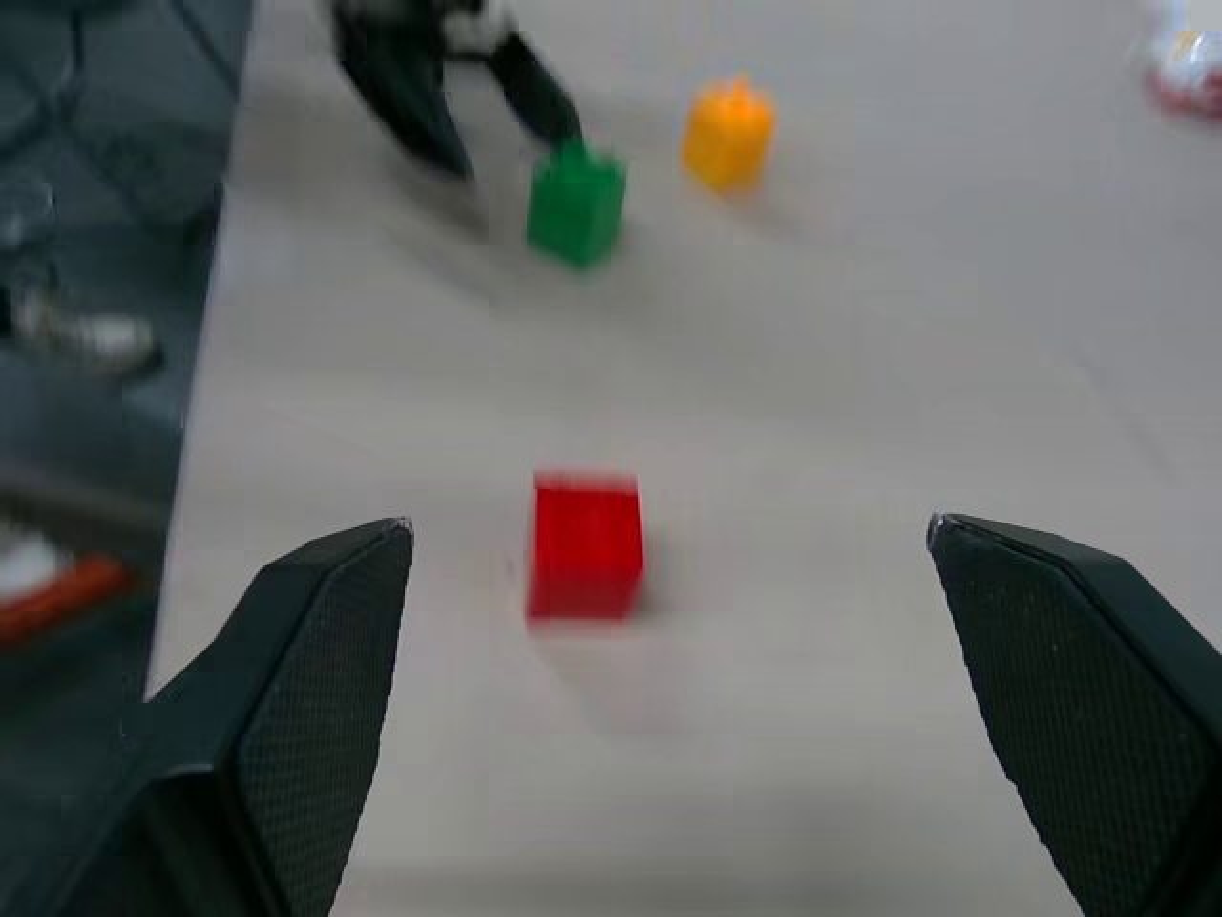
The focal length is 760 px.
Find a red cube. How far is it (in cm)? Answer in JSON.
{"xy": [587, 547], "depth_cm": 20.3}
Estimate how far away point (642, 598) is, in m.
0.236
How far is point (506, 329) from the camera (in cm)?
29.6
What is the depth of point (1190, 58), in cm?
56.9
